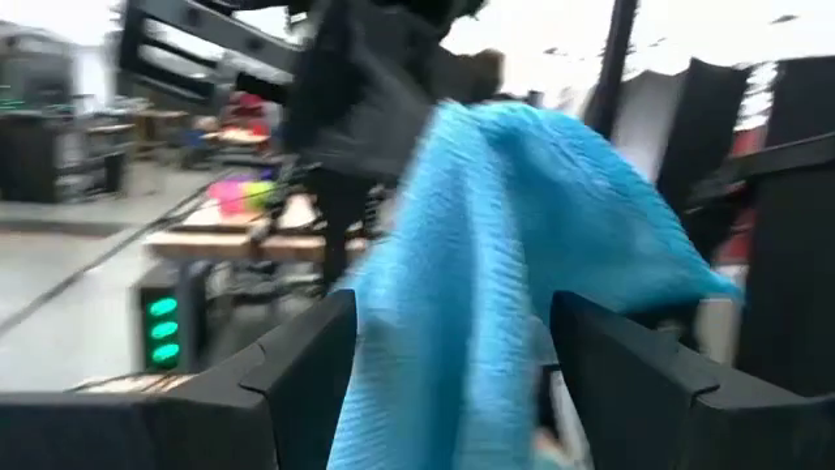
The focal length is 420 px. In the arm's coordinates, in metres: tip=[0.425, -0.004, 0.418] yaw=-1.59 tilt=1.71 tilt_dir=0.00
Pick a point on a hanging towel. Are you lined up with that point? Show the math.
Hanging towel: pixel (508, 261)
Spot straight below the gripper: (459, 312)
Error right in the image ≈ 0.009 m
Error up in the image ≈ -0.006 m, ignoring height (the point only appears above the landing spot because of the viewpoint)
Image right, in the arm's axes = (cos(yaw), sin(yaw)) = (cos(-1.59), sin(-1.59)) = (-0.019, -1.000)
Image up, in the arm's axes = (-sin(yaw), cos(yaw)) = (1.000, -0.019)
Move = error right × image right + error up × image up = 0.009 × (-0.019, -1.000) + (-0.006) × (1.000, -0.019) = (-0.006, -0.009) m
Goal = tip + move = (0.425, -0.004) + (-0.006, -0.009) = (0.419, -0.013) m
Length of the move = √((-0.006)² + (-0.009)²) = 0.011 m
Lined up (within 0.02 m)? 0.011 < 0.02, so yes
